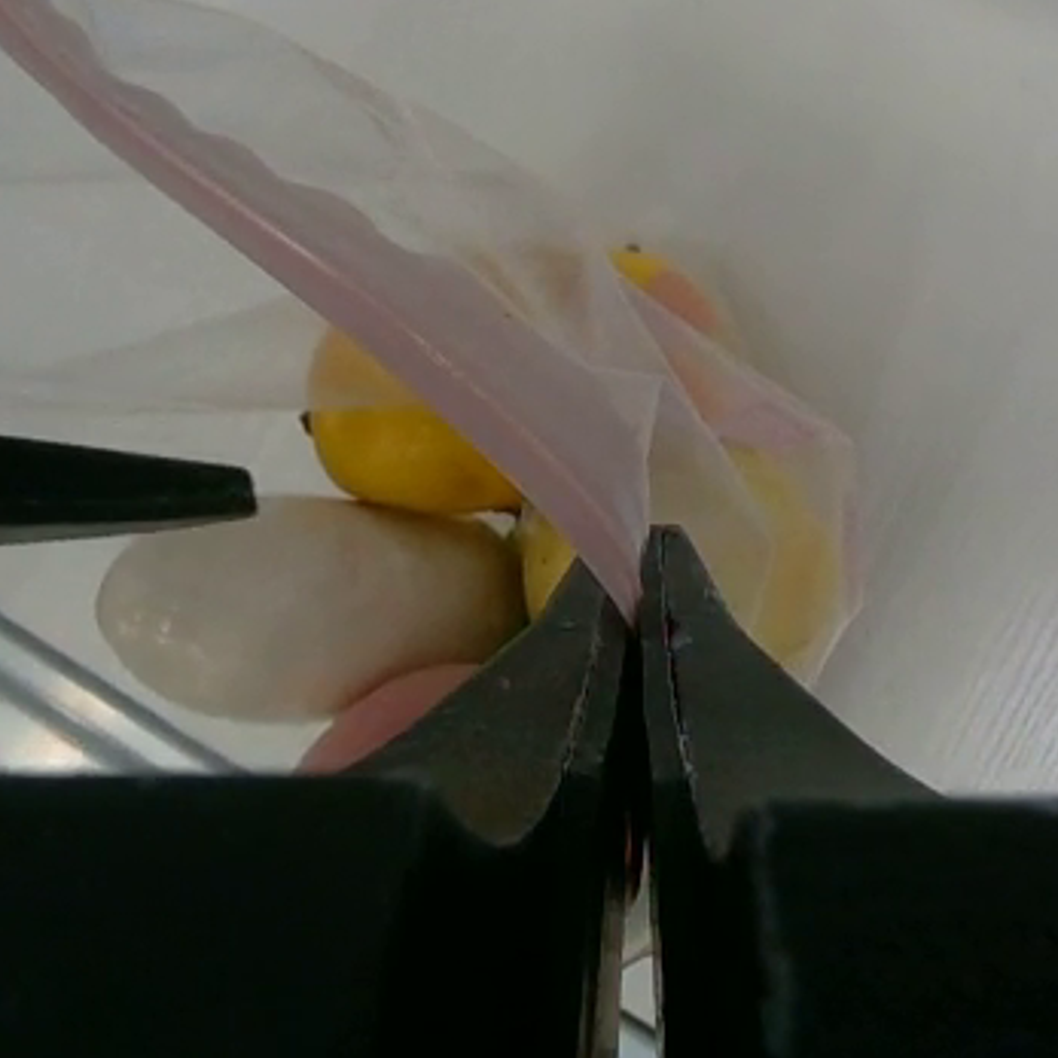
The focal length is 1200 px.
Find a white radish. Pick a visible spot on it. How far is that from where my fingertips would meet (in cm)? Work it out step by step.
Where the fingertips would meet: at (637, 547), depth: about 14.9 cm
White radish: at (278, 617), depth: about 27.4 cm
Ahead = object depth - fingertip depth = 27.4 - 14.9 = 12.5 cm
Right of the fingertips: about -8.6 cm
Down from the fingertips: about 3.3 cm
Distance = sqrt(ahead^2 + right^2 + down^2) = sqrt(12.5^2 + (-8.6)^2 + 3.3^2) = 15.5 cm
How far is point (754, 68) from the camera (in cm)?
40.5
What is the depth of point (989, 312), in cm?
38.4
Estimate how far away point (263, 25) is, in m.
0.436
